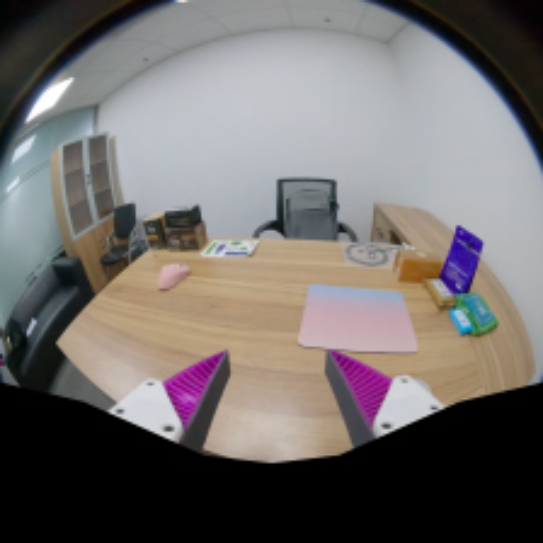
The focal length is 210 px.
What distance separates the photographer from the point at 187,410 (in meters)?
0.078

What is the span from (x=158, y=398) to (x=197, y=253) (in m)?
0.747

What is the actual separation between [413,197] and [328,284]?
1659 mm

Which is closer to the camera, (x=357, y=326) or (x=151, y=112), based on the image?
(x=357, y=326)

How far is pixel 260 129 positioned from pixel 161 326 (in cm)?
176.5

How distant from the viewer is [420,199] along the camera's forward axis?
1391mm

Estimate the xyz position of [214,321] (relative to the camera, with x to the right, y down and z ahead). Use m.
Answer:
(-0.131, 0.114, 0.464)

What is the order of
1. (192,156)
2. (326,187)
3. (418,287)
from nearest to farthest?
(418,287), (326,187), (192,156)

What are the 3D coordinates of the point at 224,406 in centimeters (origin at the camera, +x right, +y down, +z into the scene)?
(-7.7, 21.8, 28.6)

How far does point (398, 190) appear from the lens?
157.5cm

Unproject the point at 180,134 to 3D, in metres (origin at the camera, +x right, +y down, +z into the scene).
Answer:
(-0.917, -1.371, 1.652)

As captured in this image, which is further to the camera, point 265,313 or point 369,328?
point 265,313

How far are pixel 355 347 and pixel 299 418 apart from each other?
0.577ft

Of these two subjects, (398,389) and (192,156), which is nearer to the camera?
(398,389)

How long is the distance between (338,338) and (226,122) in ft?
6.429

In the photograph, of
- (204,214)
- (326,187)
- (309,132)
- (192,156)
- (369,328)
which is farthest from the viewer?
(204,214)

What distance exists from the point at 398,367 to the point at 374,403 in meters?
0.322

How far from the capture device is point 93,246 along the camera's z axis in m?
1.697

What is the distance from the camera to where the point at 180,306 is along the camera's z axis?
20.12 inches

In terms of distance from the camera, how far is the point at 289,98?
1.351 m

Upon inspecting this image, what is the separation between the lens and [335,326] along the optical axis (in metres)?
0.424

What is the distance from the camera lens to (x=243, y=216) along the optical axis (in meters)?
2.020

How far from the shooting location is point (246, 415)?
0.891 feet
